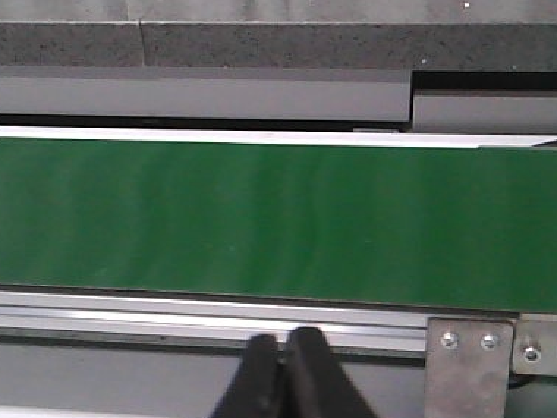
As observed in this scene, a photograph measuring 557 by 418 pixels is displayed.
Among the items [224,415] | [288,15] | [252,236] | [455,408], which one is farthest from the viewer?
[288,15]

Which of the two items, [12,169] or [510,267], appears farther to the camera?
[12,169]

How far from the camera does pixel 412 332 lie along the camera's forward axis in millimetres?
296

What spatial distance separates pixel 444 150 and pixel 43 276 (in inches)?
8.94

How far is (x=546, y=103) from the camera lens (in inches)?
22.88

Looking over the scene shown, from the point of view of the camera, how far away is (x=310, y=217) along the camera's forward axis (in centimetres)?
35.4

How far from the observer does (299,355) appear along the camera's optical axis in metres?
0.102

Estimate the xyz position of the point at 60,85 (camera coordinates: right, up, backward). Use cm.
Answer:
(-18.9, 10.7, -62.7)

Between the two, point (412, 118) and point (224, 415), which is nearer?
point (224, 415)

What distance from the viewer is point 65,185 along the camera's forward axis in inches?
15.43

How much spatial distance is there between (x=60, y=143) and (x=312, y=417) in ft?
1.262

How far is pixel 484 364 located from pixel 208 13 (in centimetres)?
40.5

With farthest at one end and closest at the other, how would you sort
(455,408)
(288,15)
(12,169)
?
(288,15)
(12,169)
(455,408)

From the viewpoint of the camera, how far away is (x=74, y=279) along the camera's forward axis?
31.7cm

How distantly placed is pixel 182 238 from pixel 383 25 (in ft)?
0.947

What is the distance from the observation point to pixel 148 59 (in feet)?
1.951

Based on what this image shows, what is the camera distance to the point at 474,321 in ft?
0.940

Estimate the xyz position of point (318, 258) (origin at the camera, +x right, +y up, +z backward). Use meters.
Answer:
(0.018, -0.022, -0.323)

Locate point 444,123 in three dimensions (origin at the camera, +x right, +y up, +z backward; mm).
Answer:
(140, 71, -604)

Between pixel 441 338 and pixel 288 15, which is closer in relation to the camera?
pixel 441 338

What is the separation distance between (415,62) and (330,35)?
70 millimetres

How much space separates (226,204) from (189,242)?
0.038 m

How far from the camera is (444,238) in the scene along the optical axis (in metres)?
0.335
